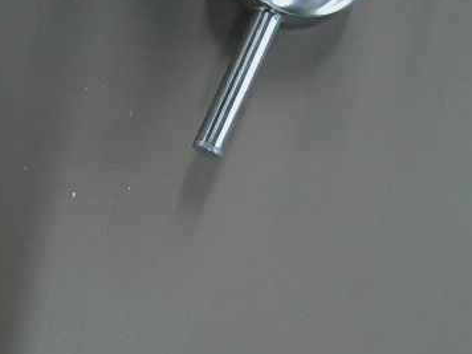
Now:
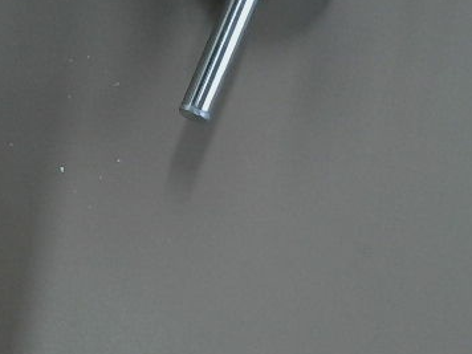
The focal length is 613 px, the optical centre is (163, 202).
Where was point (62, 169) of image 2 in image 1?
[74, 194]
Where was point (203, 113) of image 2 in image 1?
[216, 149]
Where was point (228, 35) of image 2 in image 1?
[242, 74]
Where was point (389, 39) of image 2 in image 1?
[394, 80]
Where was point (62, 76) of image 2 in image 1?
[78, 104]
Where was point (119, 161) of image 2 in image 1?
[130, 188]
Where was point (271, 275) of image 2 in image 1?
[272, 304]
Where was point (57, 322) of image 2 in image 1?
[63, 344]
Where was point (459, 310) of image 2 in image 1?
[452, 345]
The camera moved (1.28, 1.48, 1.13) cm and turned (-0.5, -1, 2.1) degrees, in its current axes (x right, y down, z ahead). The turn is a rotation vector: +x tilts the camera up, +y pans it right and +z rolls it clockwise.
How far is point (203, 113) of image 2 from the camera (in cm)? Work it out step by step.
Match in image 1: (216, 149)
Lens distortion: small
Without the rotation = (216, 149) rotated by (0.5, 1, -2.1) degrees = (225, 141)
Disparity in y = 141 - 113 = 28 px
Pixels from centre = 141 - 202 = -61 px
Depth = (focal length · move down - pixels from centre · move ahead) / disparity = (613 · 1.48 - (-61) · 1.13) / 28 = (907.24 - (-68.93)) / 28 = 976.17 / 28 = 34.9 cm
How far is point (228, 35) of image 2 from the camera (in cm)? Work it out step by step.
Match in image 1: (242, 74)
Lens distortion: small
Without the rotation = (242, 74) rotated by (0.5, 1, -2.1) degrees = (248, 65)
Disparity in y = 65 - 35 = 30 px
Pixels from centre = 65 - 202 = -137 px
Depth = (focal length · move down - pixels from centre · move ahead) / disparity = (613 · 1.48 - (-137) · 1.13) / 30 = (907.24 - (-154.81)) / 30 = 1062.05 / 30 = 35.4 cm
